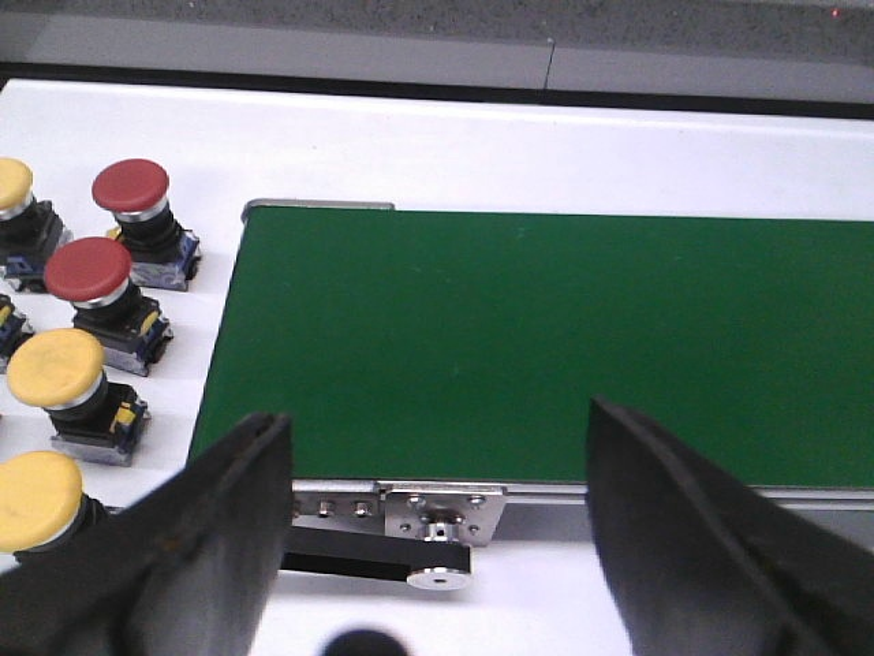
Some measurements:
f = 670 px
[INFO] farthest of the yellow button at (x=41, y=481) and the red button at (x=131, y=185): The red button
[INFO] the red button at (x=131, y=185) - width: 3.7 cm
